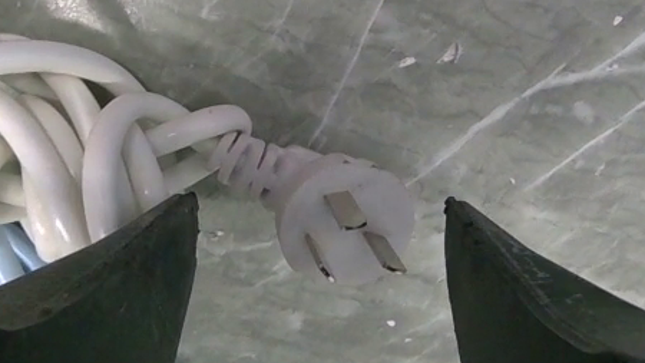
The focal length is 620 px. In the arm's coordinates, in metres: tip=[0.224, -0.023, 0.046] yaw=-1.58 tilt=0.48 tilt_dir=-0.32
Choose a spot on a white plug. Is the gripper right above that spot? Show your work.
White plug: at (341, 213)
Going straight down, the gripper lands at: (319, 206)
Offset right in the picture ≈ 0.005 m
Offset up in the picture ≈ 0.000 m
Picture right, in the arm's axes = (cos(yaw), sin(yaw)) = (cos(-1.58), sin(-1.58)) = (-0.009, -1.000)
Picture up, in the arm's axes = (-sin(yaw), cos(yaw)) = (1.000, -0.009)
Move = offset right × picture right + offset up × picture up = 0.005 × (-0.009, -1.000) + 0.000 × (1.000, -0.009) = (0.000, -0.005) m
New position = tip + move = (0.224, -0.023) + (0.000, -0.005) = (0.224, -0.028) m
Length of the move = √(0.000² + (-0.005)²) = 0.005 m
Lined up (within 0.02 m)? 0.005 < 0.02, so yes
